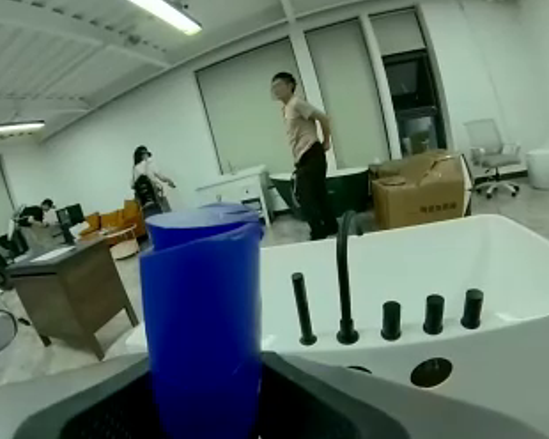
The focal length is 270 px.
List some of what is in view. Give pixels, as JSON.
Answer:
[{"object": "blue bottle", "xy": [202, 330]}]

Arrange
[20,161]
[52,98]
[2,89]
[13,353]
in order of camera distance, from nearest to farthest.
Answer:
1. [13,353]
2. [2,89]
3. [52,98]
4. [20,161]

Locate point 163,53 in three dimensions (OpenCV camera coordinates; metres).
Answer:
(-1.583, -2.566, 3.510)

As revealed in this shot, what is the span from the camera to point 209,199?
3.867 meters

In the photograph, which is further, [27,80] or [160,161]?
[160,161]

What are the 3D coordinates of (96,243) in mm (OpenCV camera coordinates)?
(-1218, 161, 1586)

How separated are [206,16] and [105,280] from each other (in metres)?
3.420

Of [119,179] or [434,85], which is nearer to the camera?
[434,85]

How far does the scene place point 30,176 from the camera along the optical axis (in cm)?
446.6

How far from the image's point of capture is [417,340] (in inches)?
22.96

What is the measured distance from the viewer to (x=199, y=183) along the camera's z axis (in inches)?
174.92

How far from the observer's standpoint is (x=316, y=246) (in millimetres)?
1244

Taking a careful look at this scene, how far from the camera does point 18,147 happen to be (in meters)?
4.187

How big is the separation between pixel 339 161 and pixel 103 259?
3409 millimetres

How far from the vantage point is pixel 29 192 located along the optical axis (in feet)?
14.482

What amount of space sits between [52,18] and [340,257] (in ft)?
9.996

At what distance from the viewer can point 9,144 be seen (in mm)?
3981

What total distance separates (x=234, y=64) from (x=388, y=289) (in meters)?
4.140
